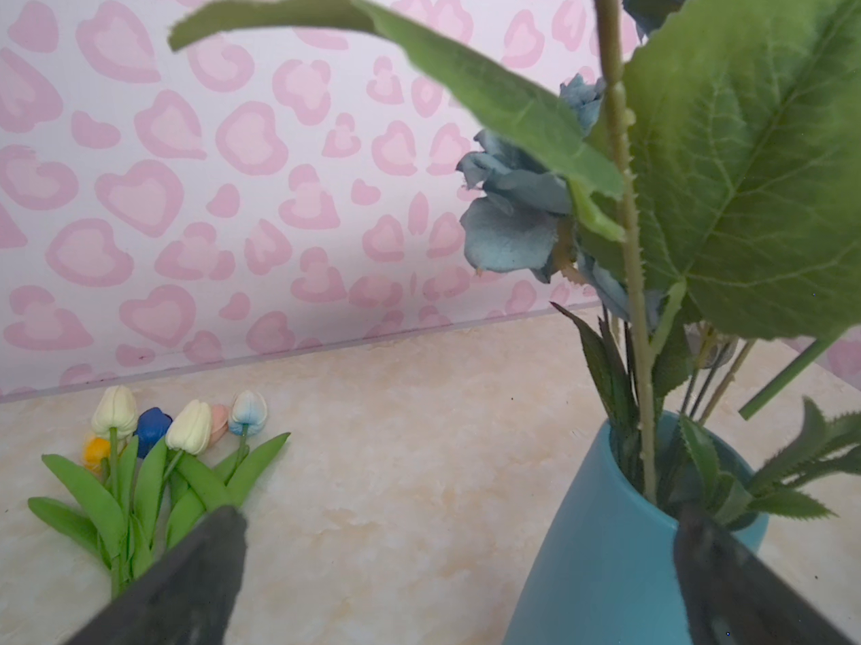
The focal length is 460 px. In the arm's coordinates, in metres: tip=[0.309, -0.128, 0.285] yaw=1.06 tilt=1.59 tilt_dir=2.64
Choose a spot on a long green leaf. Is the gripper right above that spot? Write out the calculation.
Long green leaf: pixel (83, 485)
Where the gripper would land: (449, 535)
Offset right in the image ≈ -0.251 m
Offset up in the image ≈ 0.187 m
Image right, in the arm's axes = (cos(yaw), sin(yaw)) = (cos(1.06), sin(1.06)) = (0.489, 0.872)
Image up, in the arm's axes = (-sin(yaw), cos(yaw)) = (-0.872, 0.489)
Move = offset right × image right + offset up × image up = -0.251 × (0.489, 0.872) + 0.187 × (-0.872, 0.489) = (-0.286, -0.127) m
Target = tip + move = (0.309, -0.128) + (-0.286, -0.127) = (0.023, -0.255) m
Distance to move = √((-0.286)² + (-0.127)²) = 0.313 m
Lined up (within 0.02 m)? 0.313 ≥ 0.02, so no
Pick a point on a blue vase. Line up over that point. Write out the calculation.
Blue vase: pixel (600, 624)
Where the gripper would land: (449, 535)
Offset right in the image ≈ 0.084 m
Offset up in the image ≈ 0.057 m, ignoring height (the point only appears below the landing spot because of the viewpoint)
Image right, in the arm's axes = (cos(yaw), sin(yaw)) = (cos(1.06), sin(1.06)) = (0.489, 0.872)
Image up, in the arm's axes = (-sin(yaw), cos(yaw)) = (-0.872, 0.489)
Move = offset right × image right + offset up × image up = 0.084 × (0.489, 0.872) + 0.057 × (-0.872, 0.489) = (-0.009, 0.101) m
Target = tip + move = (0.309, -0.128) + (-0.009, 0.101) = (0.300, -0.027) m
Distance to move = √((-0.009)² + 0.101²) = 0.101 m
Lined up already (within 0.02 m)? 0.101 ≥ 0.02, so no
